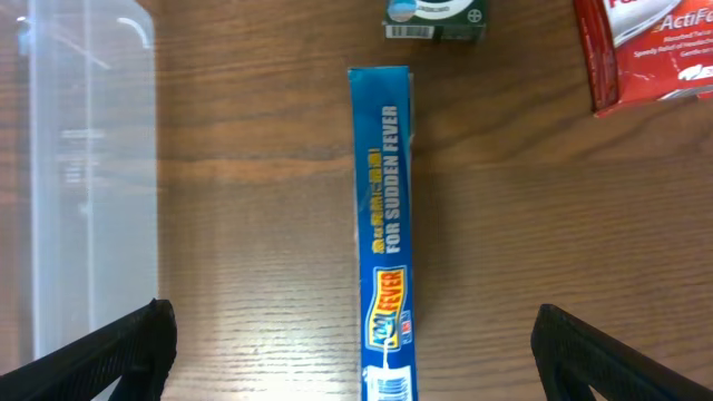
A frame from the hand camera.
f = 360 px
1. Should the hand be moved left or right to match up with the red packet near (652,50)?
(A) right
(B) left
(A)
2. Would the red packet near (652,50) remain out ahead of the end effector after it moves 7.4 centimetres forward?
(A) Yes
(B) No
(A)
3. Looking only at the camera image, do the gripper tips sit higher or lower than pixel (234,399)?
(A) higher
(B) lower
(A)
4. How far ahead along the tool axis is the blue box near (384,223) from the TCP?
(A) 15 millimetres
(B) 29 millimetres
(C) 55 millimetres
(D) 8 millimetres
(C)
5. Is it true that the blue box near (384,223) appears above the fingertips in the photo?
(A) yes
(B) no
(A)
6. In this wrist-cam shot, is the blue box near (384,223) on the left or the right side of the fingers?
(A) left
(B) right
(B)
